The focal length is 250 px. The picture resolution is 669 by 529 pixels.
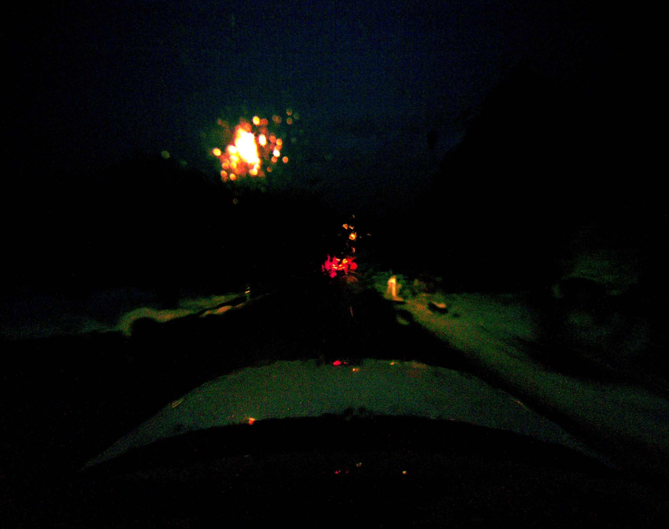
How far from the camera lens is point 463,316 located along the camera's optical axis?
678 centimetres

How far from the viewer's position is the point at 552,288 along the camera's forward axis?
11.7ft

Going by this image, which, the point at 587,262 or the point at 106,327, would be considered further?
the point at 106,327

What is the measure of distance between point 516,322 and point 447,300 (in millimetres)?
3875

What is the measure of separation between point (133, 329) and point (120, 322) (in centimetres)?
116

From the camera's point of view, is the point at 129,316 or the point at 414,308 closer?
the point at 414,308

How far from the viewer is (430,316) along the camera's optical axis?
23.1 feet

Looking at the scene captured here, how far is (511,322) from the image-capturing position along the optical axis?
574 cm

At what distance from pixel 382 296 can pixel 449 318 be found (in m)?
5.43

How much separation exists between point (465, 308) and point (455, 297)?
303 centimetres

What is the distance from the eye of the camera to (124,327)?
26.0ft

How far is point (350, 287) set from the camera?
54.9 feet

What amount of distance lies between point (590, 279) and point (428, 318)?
148 inches

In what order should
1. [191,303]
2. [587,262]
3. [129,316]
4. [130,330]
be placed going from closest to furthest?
[587,262] → [130,330] → [129,316] → [191,303]

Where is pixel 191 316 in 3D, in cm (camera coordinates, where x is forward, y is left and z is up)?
(1030, 609, -215)

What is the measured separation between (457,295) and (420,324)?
5273mm

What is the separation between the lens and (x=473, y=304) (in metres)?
8.35

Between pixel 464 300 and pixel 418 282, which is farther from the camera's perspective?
pixel 418 282

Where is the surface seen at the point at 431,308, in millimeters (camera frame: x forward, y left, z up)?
(7889, -2899, -1416)

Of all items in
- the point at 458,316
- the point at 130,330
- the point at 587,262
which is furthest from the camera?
the point at 130,330

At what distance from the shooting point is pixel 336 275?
122 ft

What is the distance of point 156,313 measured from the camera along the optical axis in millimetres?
10197

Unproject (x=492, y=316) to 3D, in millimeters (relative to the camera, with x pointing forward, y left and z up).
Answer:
(6428, -3927, -1362)
